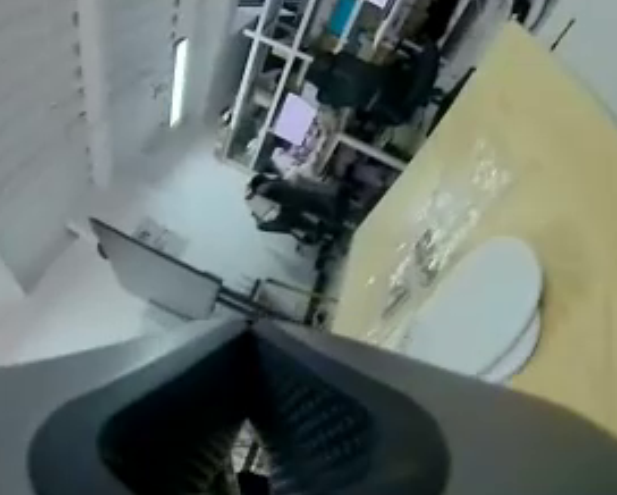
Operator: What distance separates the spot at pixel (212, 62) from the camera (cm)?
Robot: About 392 cm
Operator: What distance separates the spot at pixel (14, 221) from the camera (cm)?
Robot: About 241 cm
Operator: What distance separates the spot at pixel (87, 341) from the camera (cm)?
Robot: About 293 cm
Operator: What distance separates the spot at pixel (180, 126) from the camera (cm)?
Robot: About 455 cm
